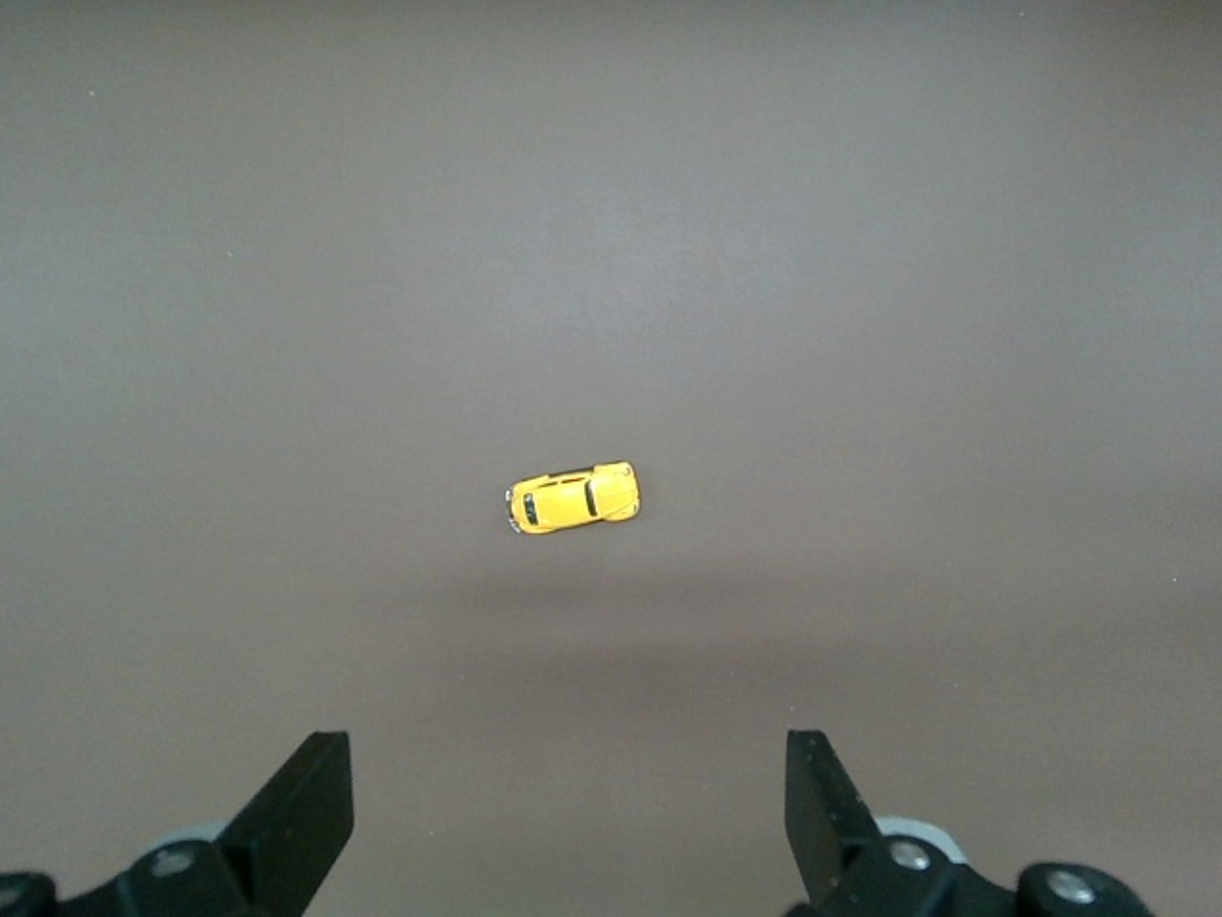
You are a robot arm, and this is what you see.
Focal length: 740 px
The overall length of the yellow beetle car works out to 10.8 cm.
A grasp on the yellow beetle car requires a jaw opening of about 4.3 cm.
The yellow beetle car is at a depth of 59.7 cm.
